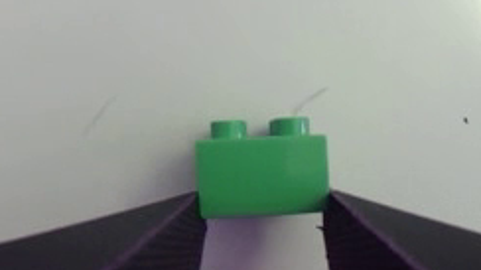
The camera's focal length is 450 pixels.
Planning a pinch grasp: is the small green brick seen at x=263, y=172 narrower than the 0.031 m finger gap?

yep

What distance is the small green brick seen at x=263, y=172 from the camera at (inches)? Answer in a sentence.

The small green brick seen at x=263, y=172 sits 4.1 in from the camera.

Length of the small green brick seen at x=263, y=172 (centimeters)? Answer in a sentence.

The span of the small green brick seen at x=263, y=172 along its longest direction is 3.0 cm.

